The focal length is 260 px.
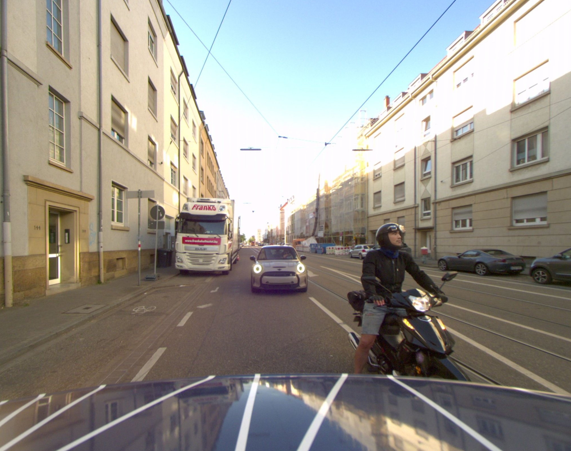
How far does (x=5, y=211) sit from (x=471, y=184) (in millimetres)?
22809

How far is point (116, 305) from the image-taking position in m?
5.95

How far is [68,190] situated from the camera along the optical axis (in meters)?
7.14

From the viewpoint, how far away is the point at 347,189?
113ft

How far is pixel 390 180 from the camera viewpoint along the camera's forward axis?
92.7ft

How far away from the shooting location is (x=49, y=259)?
21.8 ft

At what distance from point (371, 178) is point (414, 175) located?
804cm

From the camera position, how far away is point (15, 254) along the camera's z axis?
5175mm

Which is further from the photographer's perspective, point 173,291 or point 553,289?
point 553,289

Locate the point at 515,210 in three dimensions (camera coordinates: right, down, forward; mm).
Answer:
(12572, -750, 15920)

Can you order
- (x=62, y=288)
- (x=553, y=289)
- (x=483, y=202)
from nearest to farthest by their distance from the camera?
1. (x=62, y=288)
2. (x=553, y=289)
3. (x=483, y=202)

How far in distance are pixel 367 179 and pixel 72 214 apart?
30.6 m

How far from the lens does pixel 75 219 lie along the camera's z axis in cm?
725

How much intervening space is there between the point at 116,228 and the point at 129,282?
8.03 feet

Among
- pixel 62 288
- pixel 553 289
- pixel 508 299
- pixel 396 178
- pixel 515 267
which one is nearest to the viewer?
pixel 62 288

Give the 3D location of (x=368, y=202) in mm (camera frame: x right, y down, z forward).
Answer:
(9753, -2674, 32633)

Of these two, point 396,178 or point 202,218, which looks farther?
point 396,178

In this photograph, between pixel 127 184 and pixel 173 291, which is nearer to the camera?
pixel 173 291

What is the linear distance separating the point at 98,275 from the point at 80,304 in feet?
8.85

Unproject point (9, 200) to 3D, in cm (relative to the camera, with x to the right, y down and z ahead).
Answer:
(-615, -56, 514)

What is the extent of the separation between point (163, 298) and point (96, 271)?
312cm

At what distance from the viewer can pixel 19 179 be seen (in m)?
5.40

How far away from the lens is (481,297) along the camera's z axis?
822 centimetres
